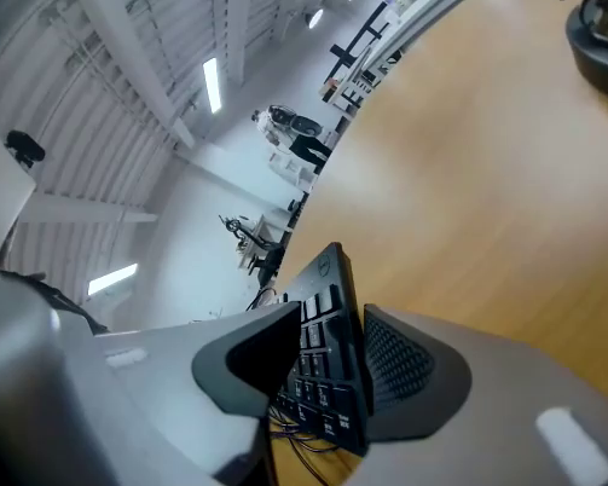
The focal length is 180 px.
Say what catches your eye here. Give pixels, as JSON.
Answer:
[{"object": "keyboard", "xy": [328, 336]}]

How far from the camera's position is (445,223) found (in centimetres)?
11.6

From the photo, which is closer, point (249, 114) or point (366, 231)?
point (366, 231)

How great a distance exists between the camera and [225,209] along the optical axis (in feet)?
12.745

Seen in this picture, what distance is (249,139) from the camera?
12.084 feet

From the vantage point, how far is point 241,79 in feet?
10.205

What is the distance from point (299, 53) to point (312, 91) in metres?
1.137

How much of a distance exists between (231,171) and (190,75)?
199.7 cm

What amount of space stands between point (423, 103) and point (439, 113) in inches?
2.93

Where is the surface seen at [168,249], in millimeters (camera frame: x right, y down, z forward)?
(-3043, 219, 3767)

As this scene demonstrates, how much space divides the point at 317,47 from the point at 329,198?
5.758 metres

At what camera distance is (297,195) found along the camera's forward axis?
4.137m

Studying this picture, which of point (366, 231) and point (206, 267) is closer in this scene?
point (366, 231)

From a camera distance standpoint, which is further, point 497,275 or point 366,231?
point 366,231

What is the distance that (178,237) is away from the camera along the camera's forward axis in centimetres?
376.4

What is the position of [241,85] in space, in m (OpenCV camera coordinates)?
(-1.601, -3.526, 3.265)

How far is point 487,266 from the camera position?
3.02 inches

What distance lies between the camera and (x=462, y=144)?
0.120 m
